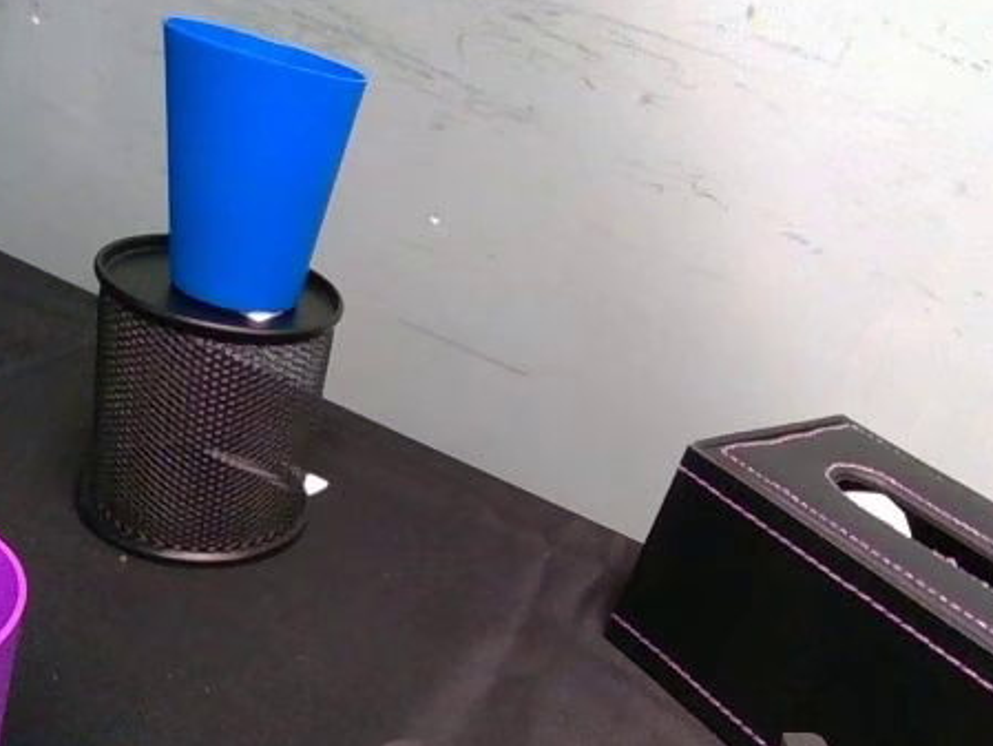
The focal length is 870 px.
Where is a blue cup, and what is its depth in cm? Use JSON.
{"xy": [262, 109], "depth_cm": 25.7}
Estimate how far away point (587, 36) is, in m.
0.604
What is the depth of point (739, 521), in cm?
31.1
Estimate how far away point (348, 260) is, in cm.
73.7
